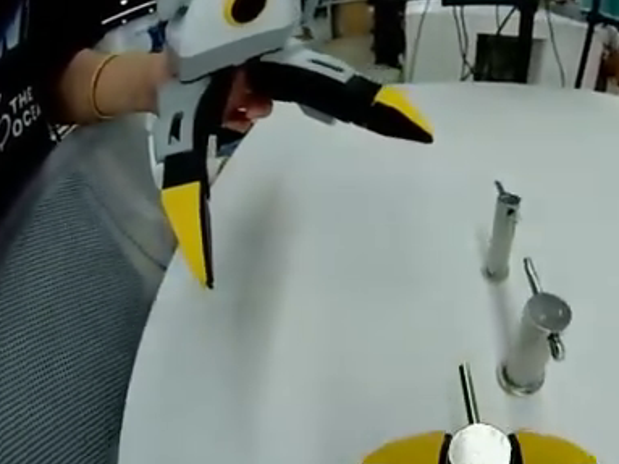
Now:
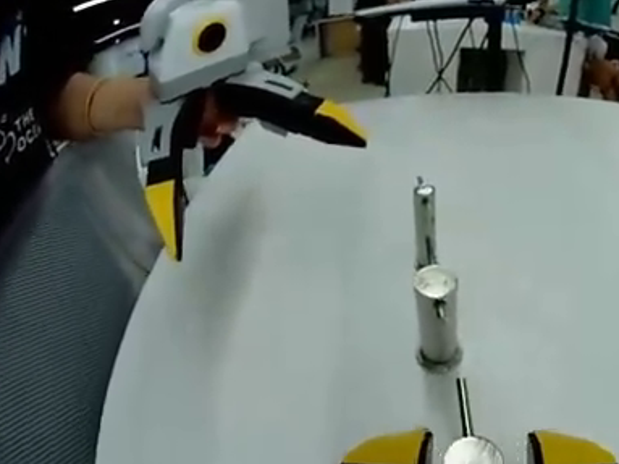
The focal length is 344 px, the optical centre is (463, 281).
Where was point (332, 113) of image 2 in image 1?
[392, 103]
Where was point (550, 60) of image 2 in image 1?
[571, 51]
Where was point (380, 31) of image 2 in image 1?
[394, 14]
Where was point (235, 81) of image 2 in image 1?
[271, 59]
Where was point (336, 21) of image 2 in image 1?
[349, 3]
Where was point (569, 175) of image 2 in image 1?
[615, 179]
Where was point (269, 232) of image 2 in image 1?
[303, 227]
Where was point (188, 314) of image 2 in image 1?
[214, 321]
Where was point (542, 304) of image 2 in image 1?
[604, 320]
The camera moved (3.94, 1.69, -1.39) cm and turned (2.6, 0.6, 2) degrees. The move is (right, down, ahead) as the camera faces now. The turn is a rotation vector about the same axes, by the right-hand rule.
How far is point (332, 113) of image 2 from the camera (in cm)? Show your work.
Same point in image 1: (392, 103)
Lens distortion: too large to triangulate
Estimated depth ≈ 21.6 cm
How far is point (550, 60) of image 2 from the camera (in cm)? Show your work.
Same point in image 1: (571, 51)
Lens distortion: too large to triangulate
Estimated depth ≈ 167.0 cm
